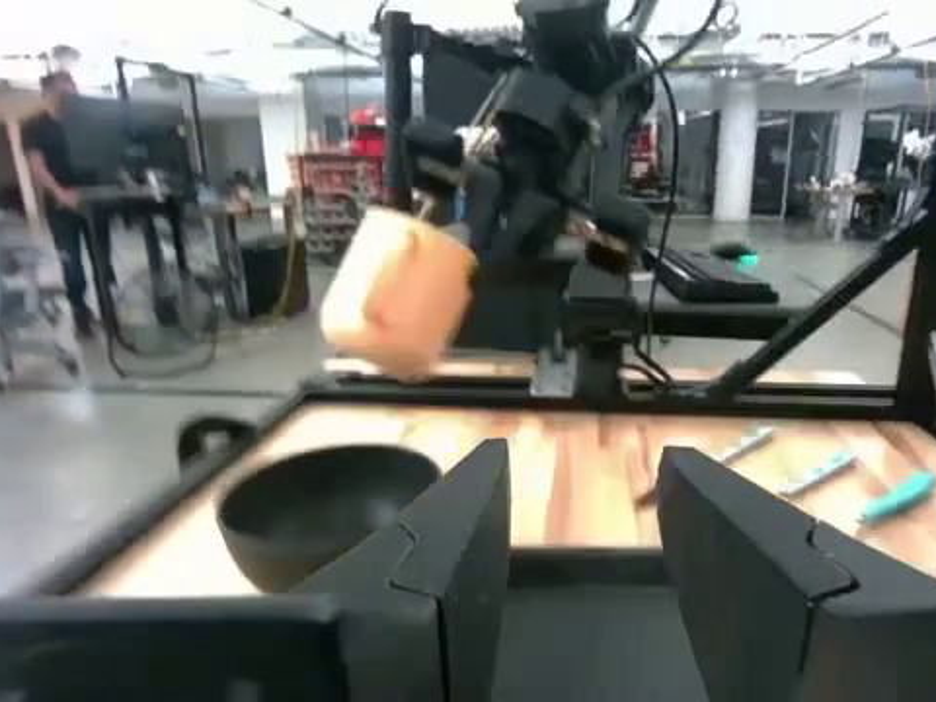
Is 0.7 m more than the distance from the fingertips to the mug? Yes.
